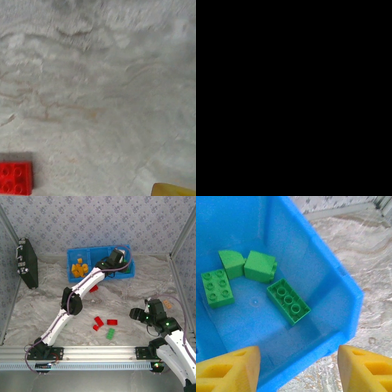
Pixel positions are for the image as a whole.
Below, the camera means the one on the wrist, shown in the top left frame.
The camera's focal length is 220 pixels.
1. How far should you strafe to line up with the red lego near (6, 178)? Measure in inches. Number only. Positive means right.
-2.6
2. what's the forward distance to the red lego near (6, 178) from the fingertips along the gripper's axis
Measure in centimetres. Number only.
10.7
